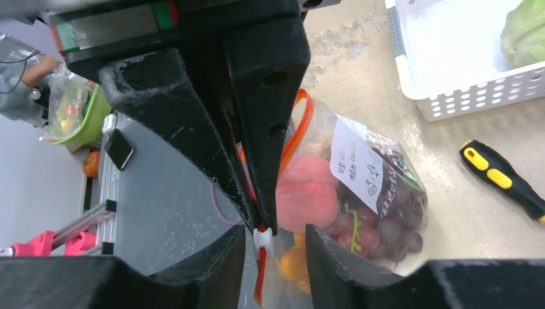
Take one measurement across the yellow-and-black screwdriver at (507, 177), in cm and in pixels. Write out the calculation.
True size: about 2.4 cm
Endpoints: (499, 189), (514, 170)
Size in the image = sqrt((514 - 499)^2 + (189 - 170)^2) = 24 px
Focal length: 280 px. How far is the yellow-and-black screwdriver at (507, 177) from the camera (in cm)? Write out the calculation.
Depth = focal length * true size / size in the image = 280 * 2.4 / 24 = 28.0 cm
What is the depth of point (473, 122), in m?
0.338
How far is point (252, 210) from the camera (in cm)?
13.9
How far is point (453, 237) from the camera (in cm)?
31.3
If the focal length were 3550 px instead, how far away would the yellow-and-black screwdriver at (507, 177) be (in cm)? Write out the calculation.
Depth = focal length * true size / size in the image = 3550 * 2.4 / 24 = 355.0 cm
